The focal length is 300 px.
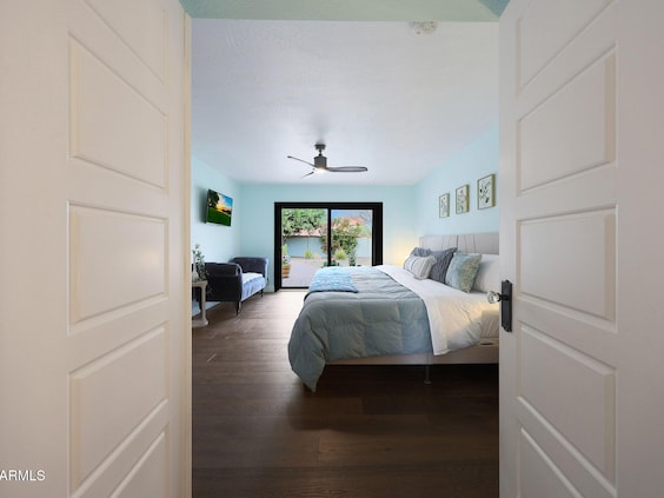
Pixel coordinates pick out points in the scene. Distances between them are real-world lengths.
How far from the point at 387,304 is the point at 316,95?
1.93 meters

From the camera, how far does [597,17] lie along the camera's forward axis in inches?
27.8

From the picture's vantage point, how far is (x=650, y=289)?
0.57 m

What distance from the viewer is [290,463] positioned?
160 cm

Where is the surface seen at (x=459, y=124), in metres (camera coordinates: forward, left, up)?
(3.33, -1.43, 1.39)

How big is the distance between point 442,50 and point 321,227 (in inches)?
201

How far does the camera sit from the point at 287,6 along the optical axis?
49.1 inches

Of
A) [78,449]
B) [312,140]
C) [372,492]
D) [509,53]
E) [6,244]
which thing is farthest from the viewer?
[312,140]

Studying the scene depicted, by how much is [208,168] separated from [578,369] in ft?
18.1

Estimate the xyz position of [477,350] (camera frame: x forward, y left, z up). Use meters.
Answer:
(2.38, -1.16, -0.81)

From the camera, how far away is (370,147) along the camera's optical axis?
4.12 meters

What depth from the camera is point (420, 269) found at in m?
3.72

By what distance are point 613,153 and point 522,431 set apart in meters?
0.92

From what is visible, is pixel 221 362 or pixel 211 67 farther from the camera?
pixel 221 362

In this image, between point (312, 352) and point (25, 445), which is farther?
point (312, 352)

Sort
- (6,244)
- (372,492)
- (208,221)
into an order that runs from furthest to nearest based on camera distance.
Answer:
(208,221), (372,492), (6,244)

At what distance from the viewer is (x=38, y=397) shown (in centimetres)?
59

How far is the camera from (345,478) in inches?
59.0

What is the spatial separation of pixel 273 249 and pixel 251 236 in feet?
1.88

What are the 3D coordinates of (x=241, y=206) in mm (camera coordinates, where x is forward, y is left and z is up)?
(6769, 2002, 946)

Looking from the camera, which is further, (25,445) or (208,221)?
(208,221)

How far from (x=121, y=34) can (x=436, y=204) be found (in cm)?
511

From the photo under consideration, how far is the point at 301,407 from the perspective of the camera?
209 centimetres
